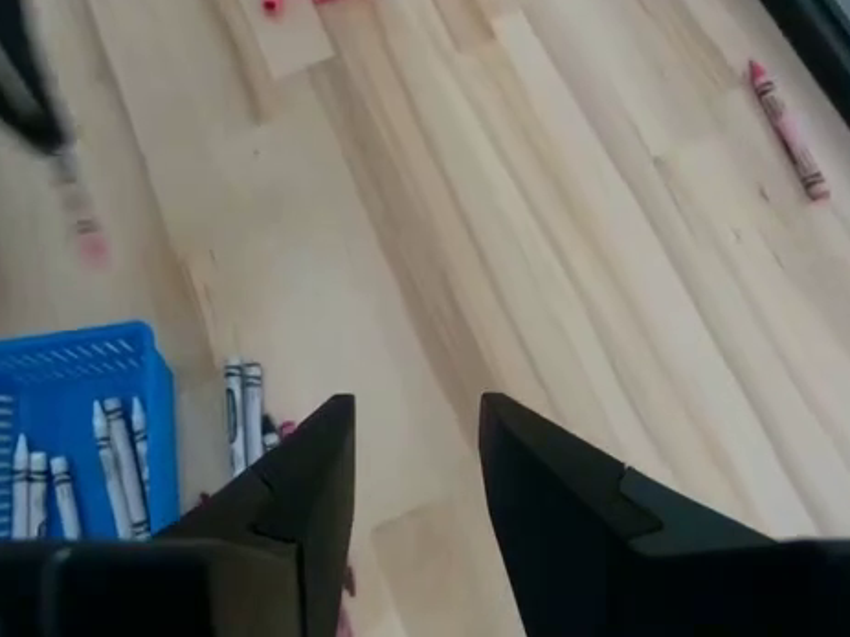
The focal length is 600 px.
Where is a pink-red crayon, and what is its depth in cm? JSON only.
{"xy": [781, 116], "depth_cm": 34.0}
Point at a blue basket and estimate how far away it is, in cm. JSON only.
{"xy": [6, 388], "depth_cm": 31.2}
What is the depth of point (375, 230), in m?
0.343
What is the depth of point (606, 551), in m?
0.063
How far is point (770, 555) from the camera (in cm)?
4.1
